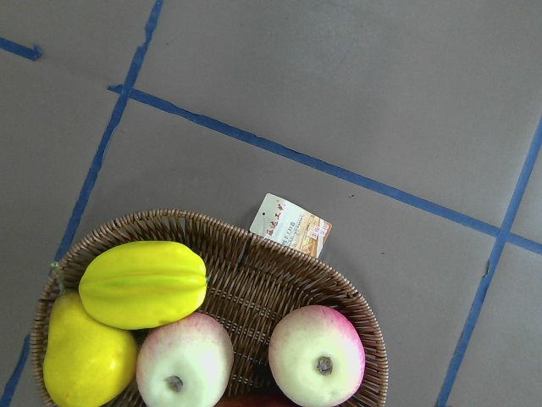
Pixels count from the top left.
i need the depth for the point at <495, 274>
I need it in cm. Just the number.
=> 39.7
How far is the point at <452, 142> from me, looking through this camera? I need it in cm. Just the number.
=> 39.4
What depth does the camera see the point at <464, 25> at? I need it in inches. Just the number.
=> 15.5
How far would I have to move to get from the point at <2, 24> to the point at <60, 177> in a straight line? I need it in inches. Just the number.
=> 6.2
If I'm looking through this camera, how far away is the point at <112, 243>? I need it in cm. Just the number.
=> 34.5
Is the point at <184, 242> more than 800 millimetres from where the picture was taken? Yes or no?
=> No.
